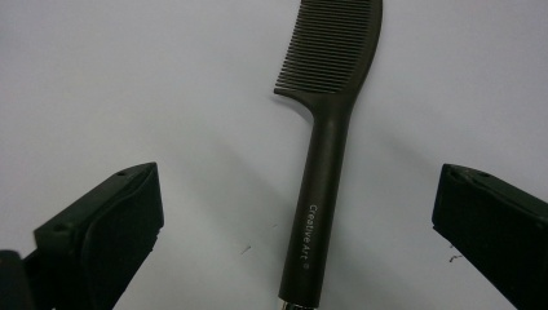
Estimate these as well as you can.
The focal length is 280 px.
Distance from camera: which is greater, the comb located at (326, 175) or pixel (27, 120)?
Pixel (27, 120)
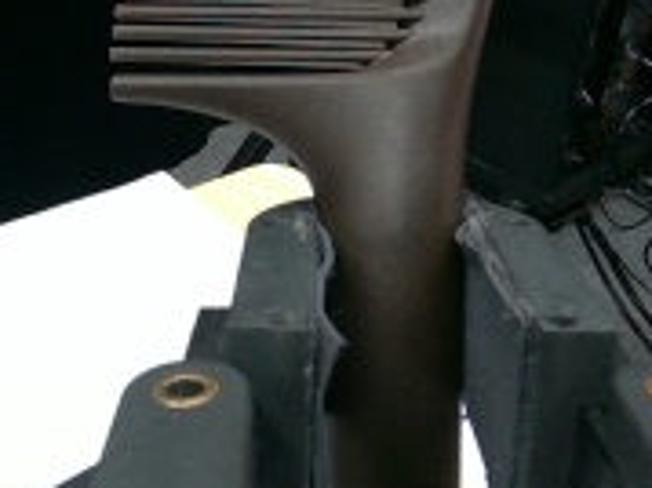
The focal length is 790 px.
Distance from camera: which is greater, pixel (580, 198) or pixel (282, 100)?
Pixel (580, 198)
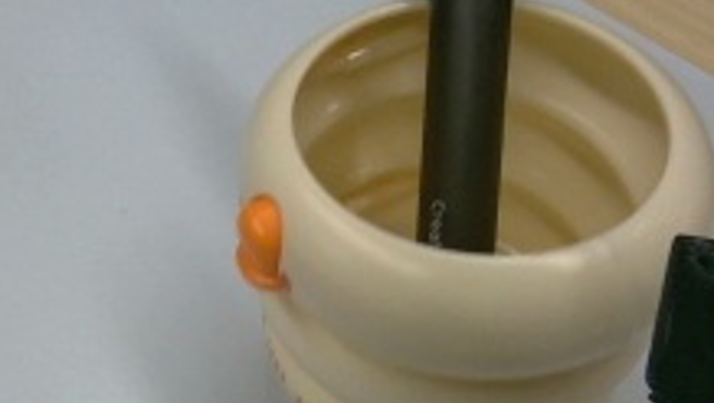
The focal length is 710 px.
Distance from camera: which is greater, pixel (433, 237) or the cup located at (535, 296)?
Pixel (433, 237)
